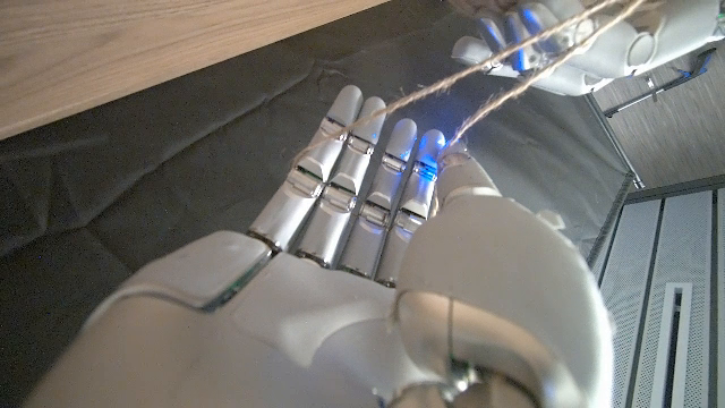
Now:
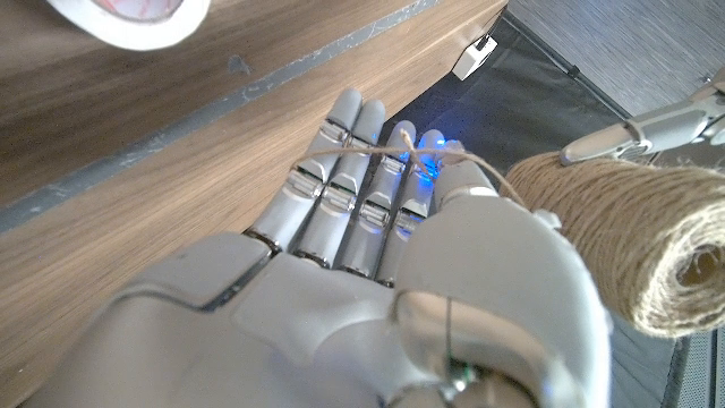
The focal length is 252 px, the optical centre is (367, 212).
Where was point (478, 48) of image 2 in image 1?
out of view
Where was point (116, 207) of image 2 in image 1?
out of view
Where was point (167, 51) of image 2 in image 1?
out of view
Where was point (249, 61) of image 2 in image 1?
out of view
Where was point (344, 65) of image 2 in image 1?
out of view
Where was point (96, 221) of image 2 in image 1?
out of view
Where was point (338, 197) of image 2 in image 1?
moved
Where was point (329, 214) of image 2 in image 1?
moved
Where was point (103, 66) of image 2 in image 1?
out of view
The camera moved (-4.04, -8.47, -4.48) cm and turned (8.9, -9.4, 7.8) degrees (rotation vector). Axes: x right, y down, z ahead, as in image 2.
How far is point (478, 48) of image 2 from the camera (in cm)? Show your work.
Match in image 1: out of view, so can't triangulate
Depth by eye ~ 73.2 cm
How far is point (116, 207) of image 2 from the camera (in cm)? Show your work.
Match in image 1: out of view, so can't triangulate
Depth by eye ~ 21.3 cm
